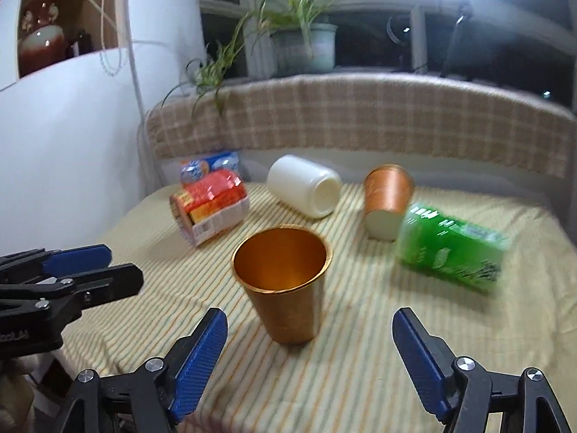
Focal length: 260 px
[request] A time-of-flight sensor at the camera times light round trips. Which gives the longer round trip: the plaid backrest at (358, 115) or the green pack at (452, 252)?
[reply] The plaid backrest.
[request] Which edge should a side-to-side scan start from, left or right, if the white cup at (305, 190) is meant to come after the green pack at (452, 252)?
[reply] Right.
[request] If this image had been mistakenly mirrored left-to-right, on which side of the green pack at (452, 252) would the white cup at (305, 190) appear, right or left?
[reply] Right.
